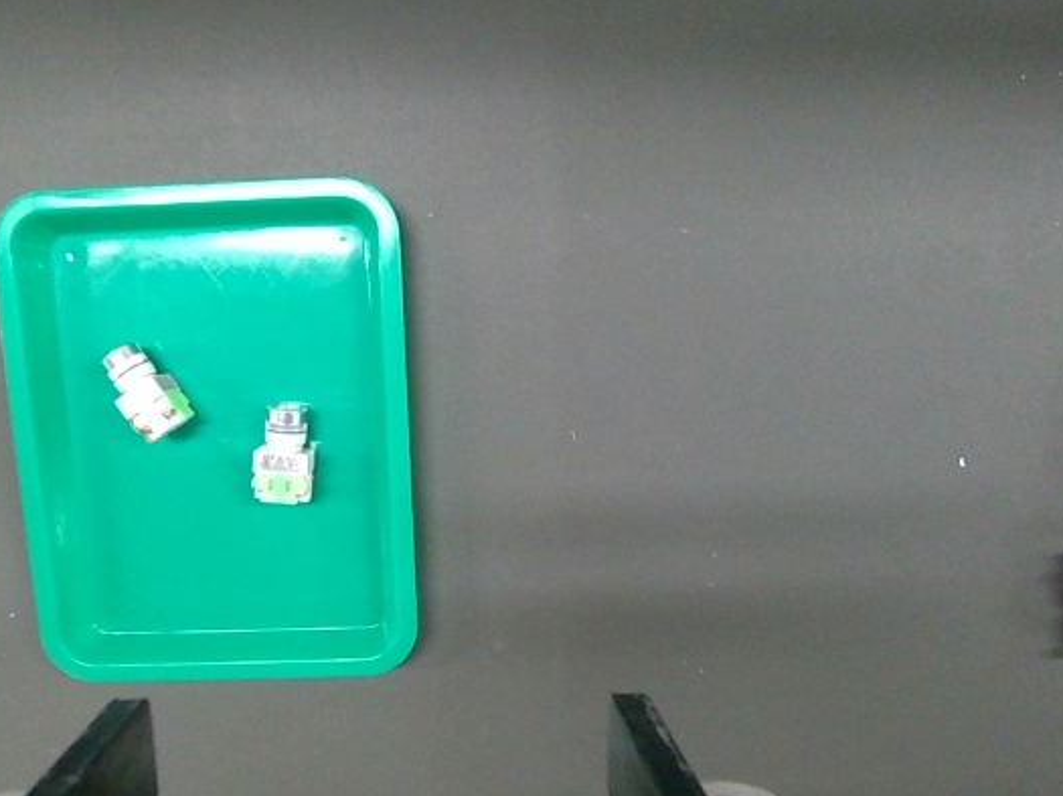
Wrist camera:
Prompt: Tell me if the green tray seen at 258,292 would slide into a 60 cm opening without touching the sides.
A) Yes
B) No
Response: A

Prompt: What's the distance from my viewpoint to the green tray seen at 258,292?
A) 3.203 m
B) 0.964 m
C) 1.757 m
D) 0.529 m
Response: D

